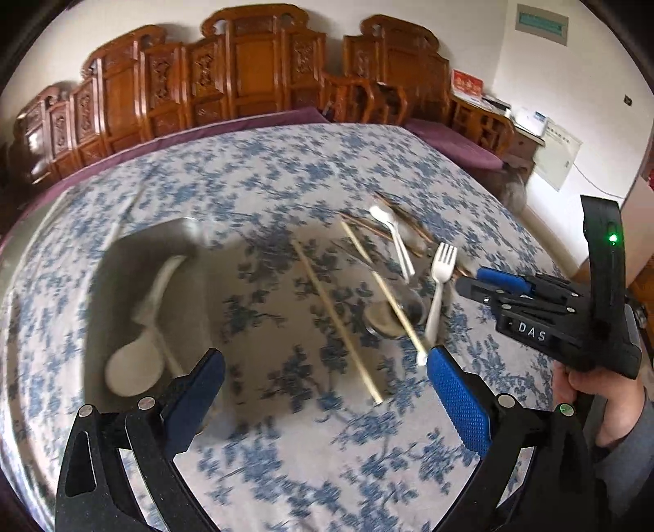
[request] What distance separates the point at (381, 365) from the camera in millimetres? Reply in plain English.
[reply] Its depth is about 203 mm.
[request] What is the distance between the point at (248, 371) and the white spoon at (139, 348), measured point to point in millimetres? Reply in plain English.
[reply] About 101 mm.
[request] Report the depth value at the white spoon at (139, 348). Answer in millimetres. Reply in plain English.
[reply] 167 mm, roughly.
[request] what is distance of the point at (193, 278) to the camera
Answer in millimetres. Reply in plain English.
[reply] Somewhere near 243 mm.
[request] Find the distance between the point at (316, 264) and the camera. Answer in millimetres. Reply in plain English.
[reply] Roughly 271 mm.
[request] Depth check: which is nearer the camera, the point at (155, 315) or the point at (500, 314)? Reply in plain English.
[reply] The point at (500, 314) is in front.
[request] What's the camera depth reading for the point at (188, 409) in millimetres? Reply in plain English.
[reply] About 69 mm.
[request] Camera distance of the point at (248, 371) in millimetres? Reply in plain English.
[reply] About 191 mm.
